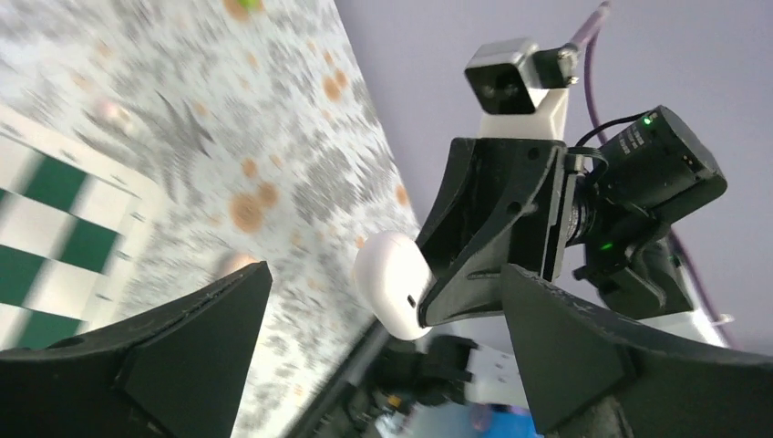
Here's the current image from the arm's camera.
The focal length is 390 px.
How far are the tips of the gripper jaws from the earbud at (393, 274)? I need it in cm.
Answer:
My estimate: 3.7cm.
